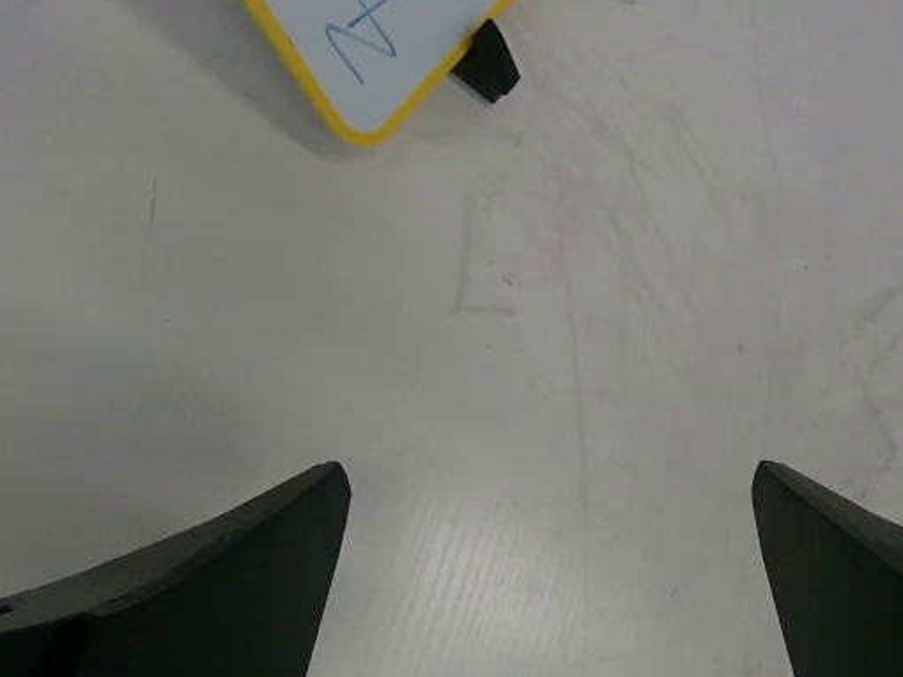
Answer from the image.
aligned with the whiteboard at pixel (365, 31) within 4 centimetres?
no
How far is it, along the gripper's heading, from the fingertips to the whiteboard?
approximately 21.0 centimetres
